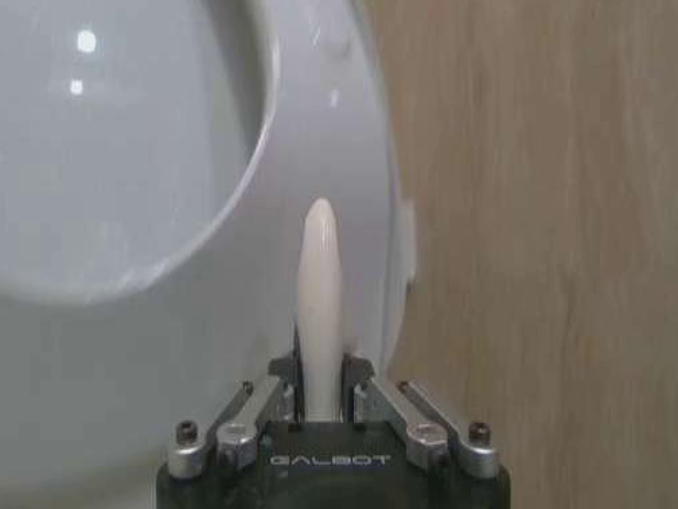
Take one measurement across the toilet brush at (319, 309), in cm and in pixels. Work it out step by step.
Physical span ≈ 1.8 cm
Edges: (297, 311), (340, 309)
Span in pixels = sqrt((340 - 297)^2 + (311 - 309)^2) = 43 px
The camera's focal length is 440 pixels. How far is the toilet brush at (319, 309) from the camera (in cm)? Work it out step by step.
Distance from the camera = focal length * physical span / span in pixels = 440 * 1.8 / 43 = 18.4 cm
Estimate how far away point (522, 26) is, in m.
0.515
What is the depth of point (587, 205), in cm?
45.2
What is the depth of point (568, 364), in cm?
46.2
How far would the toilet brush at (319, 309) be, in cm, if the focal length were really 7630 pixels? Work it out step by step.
Distance from the camera = focal length * physical span / span in pixels = 7630 * 1.8 / 43 = 319.4 cm
